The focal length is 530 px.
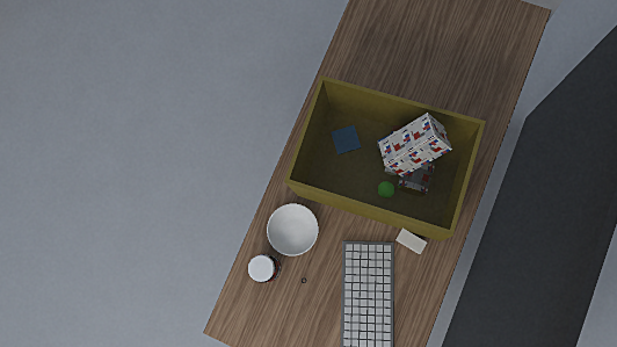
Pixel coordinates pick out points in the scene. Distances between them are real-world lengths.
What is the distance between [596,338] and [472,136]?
129.5 cm

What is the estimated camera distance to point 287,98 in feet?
7.732

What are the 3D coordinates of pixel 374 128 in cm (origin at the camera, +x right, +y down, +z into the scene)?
(17.4, -12.0, 139.3)

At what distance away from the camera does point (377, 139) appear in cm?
138.7

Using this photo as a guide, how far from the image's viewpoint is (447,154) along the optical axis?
1.357m

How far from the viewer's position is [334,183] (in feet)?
4.526

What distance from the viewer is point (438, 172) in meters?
1.352

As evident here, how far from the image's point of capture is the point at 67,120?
97.18 inches

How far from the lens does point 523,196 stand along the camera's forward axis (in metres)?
1.677

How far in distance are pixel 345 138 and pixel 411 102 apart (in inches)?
10.34

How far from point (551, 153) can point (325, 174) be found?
683 millimetres

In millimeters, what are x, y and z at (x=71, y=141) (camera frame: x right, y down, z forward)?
(-1089, -151, 2447)

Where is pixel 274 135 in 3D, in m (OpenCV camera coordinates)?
(-0.148, -0.170, 2.333)

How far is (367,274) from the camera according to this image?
1.314 m

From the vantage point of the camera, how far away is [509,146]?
2.198m

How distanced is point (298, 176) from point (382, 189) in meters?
0.216

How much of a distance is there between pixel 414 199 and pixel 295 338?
0.459m

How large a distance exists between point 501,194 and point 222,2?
152.0cm
